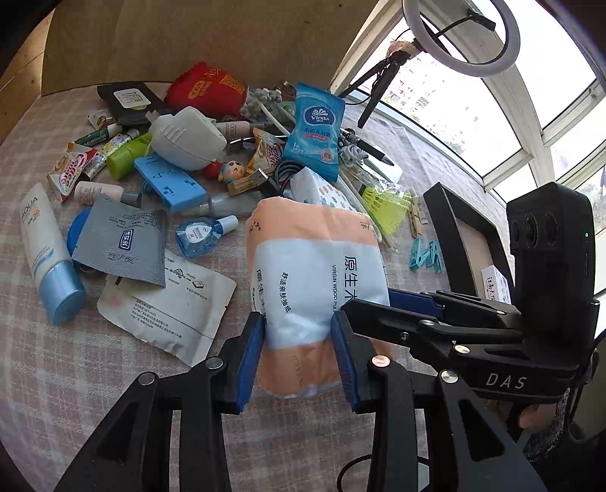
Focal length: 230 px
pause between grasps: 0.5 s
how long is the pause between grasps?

the pause between grasps is 0.5 s.

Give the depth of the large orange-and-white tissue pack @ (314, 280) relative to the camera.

about 12.0 centimetres

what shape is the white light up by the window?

a round ring

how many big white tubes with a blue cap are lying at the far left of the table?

just one

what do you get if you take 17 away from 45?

45 minus 17 is 28.

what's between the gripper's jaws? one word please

pack

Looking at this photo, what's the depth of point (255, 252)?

about 11.9 centimetres

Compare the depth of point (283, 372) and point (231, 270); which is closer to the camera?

point (283, 372)

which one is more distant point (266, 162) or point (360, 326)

point (266, 162)

